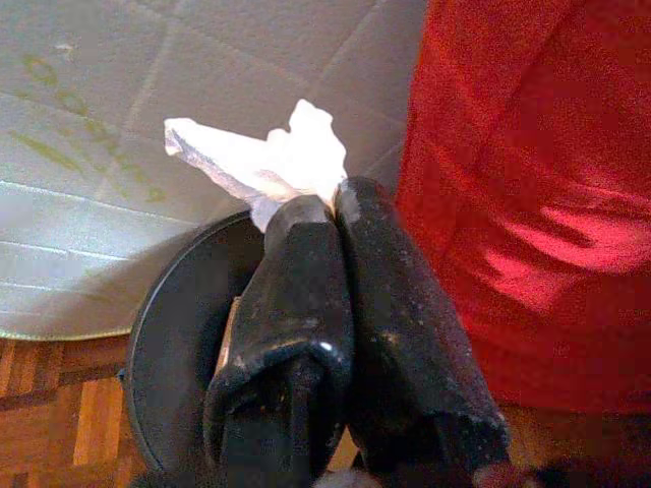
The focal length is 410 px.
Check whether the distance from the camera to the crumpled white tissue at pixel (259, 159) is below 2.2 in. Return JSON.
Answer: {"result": false}
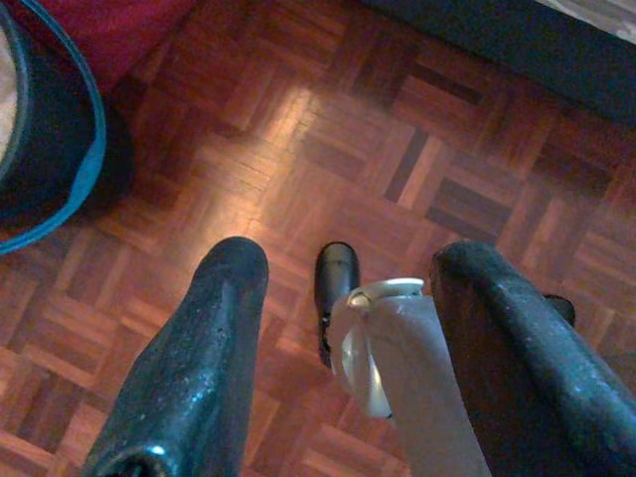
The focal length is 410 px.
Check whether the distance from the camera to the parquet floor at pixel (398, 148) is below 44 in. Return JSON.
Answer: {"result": true}
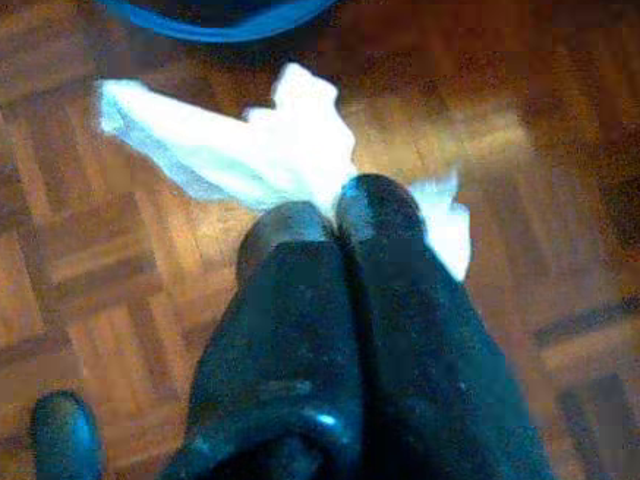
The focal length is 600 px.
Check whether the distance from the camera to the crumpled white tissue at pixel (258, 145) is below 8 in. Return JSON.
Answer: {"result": true}
